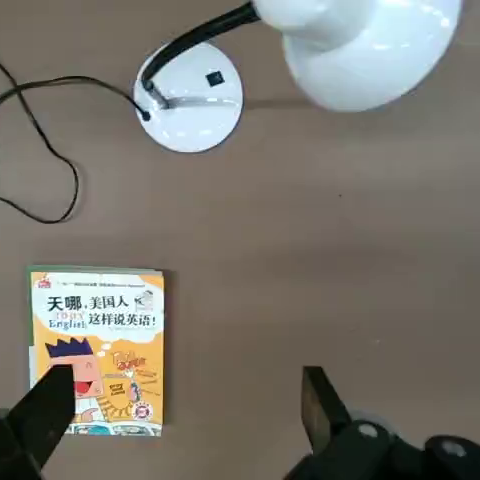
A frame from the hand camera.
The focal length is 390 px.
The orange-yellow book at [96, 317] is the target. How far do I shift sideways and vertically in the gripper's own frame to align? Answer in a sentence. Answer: It's 151 millimeters left and 92 millimeters down.
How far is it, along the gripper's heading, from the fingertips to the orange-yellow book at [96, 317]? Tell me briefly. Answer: Still 353 millimeters.
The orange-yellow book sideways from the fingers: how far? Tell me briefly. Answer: 151 millimeters left, roughly.
